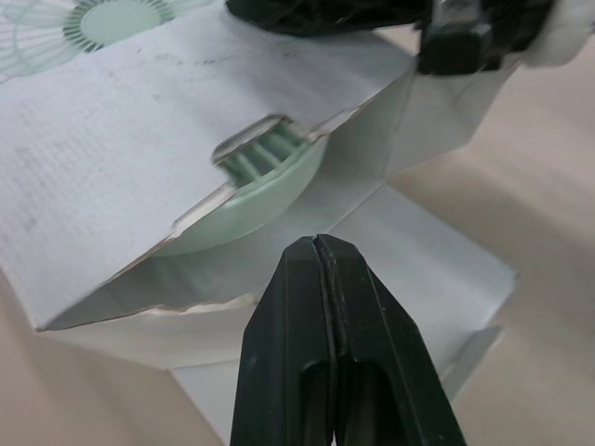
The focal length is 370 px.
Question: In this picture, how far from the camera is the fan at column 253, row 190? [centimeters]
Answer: Around 11 centimeters.

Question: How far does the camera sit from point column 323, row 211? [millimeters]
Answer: Its depth is about 199 millimeters.

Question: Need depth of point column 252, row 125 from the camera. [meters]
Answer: About 0.12 meters.

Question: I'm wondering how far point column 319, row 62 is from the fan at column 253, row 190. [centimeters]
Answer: Looks like 6 centimeters.

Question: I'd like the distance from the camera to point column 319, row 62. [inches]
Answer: About 5 inches from the camera.

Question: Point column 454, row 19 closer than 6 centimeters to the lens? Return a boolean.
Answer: False

